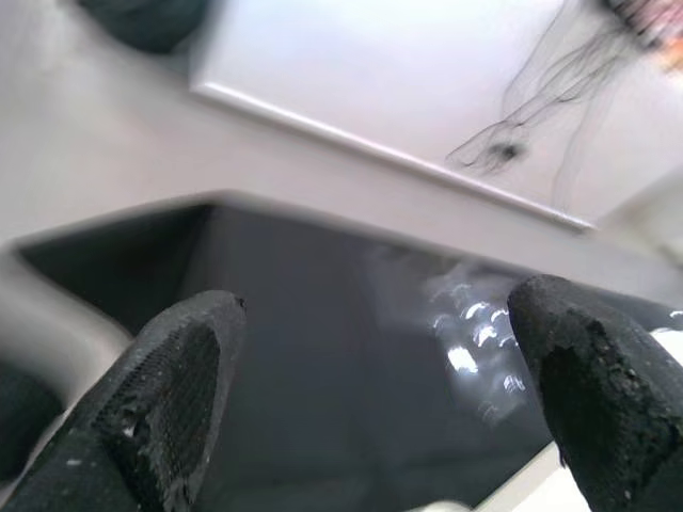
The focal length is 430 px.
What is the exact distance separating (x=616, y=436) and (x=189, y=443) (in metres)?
0.067

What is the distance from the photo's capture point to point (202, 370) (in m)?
0.077

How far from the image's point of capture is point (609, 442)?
0.215 feet

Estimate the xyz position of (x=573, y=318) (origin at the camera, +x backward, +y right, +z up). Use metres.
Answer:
(-0.077, 0.041, -0.012)

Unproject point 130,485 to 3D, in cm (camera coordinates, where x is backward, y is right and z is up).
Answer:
(-6.1, -3.0, -3.3)

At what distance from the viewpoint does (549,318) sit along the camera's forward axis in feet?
0.274

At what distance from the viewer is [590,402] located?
0.225 ft

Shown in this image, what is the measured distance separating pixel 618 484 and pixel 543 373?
22mm

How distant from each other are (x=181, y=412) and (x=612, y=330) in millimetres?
71

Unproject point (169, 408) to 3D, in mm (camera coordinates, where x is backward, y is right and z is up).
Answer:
(-67, -27, -24)

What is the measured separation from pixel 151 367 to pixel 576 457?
0.234 feet

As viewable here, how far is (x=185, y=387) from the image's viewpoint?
0.233ft

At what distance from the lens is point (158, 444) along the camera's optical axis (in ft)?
0.209

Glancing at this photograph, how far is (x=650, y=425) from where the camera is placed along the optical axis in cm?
6.0

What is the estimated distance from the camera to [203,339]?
78mm

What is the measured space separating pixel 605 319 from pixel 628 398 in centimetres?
1.5

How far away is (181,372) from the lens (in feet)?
0.228

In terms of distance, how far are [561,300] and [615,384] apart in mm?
22
